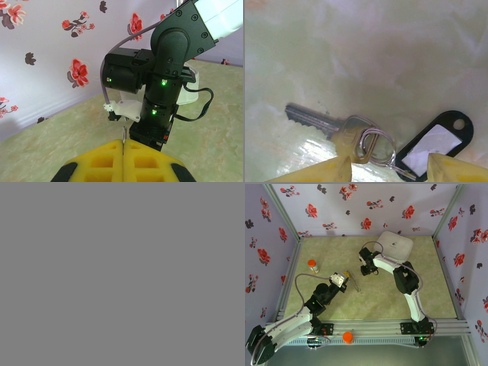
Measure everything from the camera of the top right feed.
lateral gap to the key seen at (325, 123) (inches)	left by 1.4
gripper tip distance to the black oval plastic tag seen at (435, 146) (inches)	1.0
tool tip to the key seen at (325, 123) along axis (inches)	0.7
